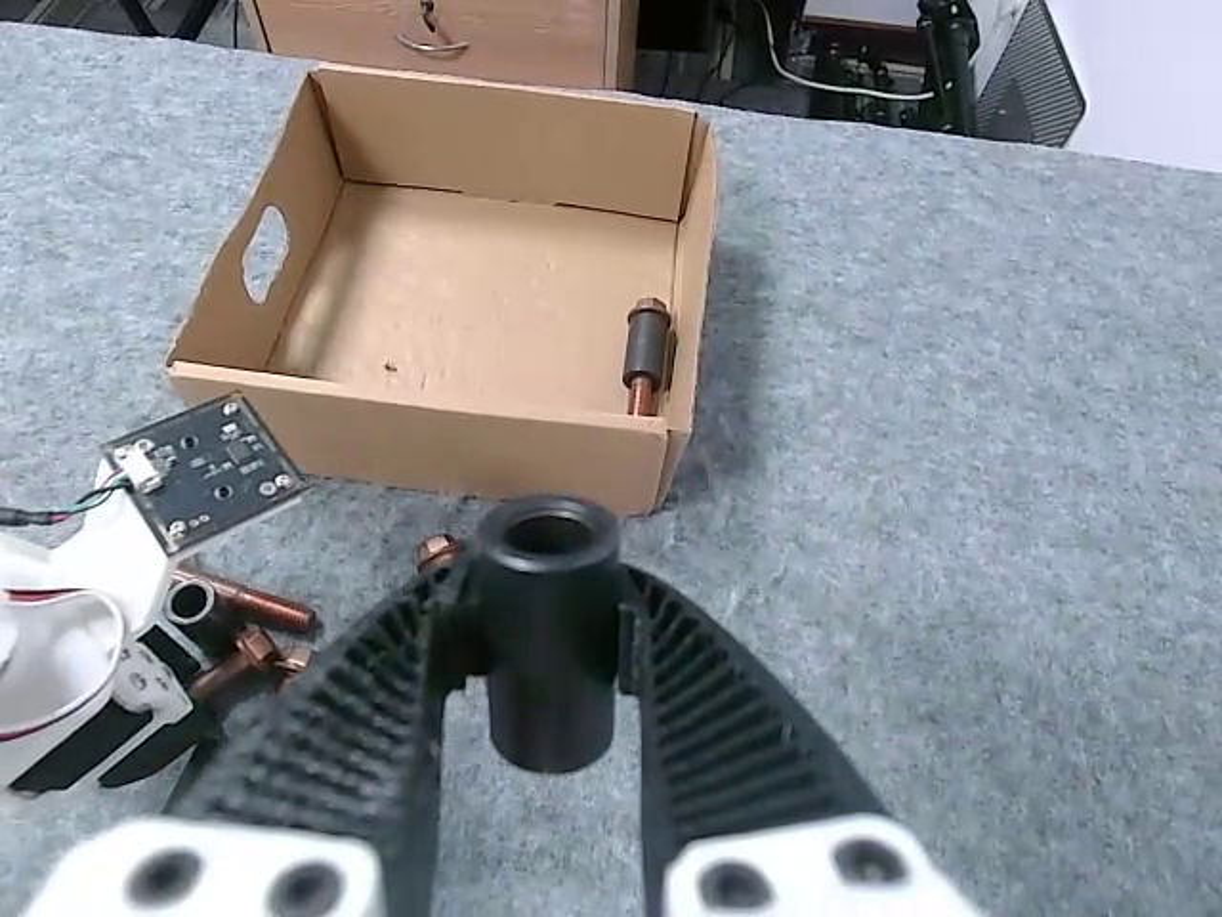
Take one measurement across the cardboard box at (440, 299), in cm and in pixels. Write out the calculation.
Real span ≈ 18.6 cm
Edges: (419, 487), (466, 81)
Apparent span = √((466 - 419)² + (487 - 81)²) = 409 px
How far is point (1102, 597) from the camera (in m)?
0.34
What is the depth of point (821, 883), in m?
0.08
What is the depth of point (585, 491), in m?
0.34
